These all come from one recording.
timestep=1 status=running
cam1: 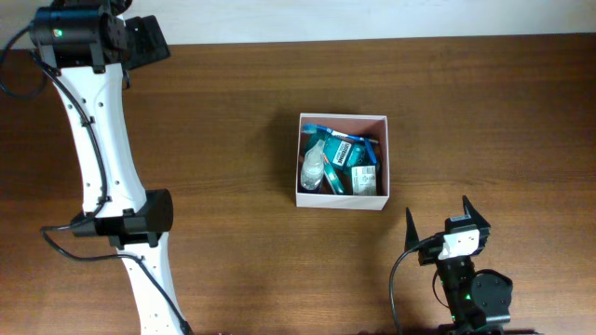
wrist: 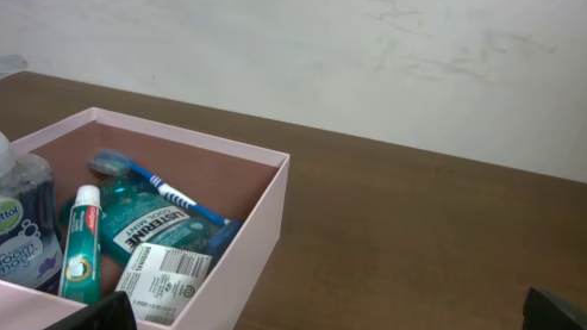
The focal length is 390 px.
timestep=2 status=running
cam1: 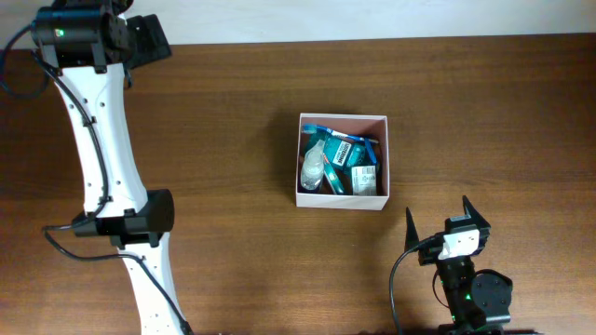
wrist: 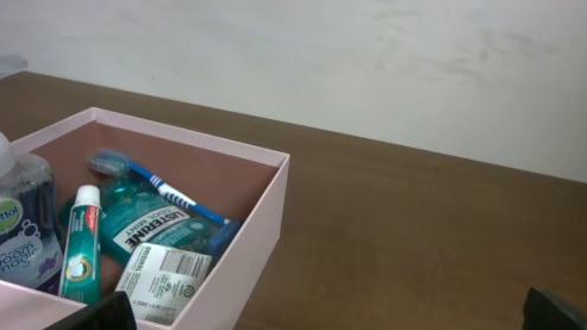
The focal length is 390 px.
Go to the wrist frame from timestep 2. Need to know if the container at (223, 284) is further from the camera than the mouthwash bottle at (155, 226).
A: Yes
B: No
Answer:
B: No
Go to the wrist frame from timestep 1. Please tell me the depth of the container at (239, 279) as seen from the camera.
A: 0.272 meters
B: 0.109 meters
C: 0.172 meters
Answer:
A: 0.272 meters
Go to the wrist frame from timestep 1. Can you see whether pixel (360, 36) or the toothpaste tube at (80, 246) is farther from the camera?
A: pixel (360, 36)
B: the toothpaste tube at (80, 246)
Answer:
A: pixel (360, 36)
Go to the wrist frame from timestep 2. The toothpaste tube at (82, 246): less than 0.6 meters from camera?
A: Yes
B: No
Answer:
A: Yes
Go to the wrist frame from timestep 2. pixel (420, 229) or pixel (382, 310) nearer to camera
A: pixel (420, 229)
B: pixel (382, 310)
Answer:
B: pixel (382, 310)
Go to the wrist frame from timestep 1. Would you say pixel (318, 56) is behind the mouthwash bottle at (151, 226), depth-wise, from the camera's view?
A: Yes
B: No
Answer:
A: Yes
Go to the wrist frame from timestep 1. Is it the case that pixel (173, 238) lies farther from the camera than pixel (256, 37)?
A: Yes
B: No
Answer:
B: No
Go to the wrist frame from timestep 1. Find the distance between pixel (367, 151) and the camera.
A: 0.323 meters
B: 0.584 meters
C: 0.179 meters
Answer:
B: 0.584 meters
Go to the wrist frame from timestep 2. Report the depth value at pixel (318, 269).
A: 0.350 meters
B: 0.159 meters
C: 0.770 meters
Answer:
A: 0.350 meters
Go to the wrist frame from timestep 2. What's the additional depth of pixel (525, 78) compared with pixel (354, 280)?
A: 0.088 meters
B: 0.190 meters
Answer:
B: 0.190 meters
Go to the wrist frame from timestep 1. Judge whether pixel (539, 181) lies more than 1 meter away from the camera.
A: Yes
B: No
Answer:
B: No
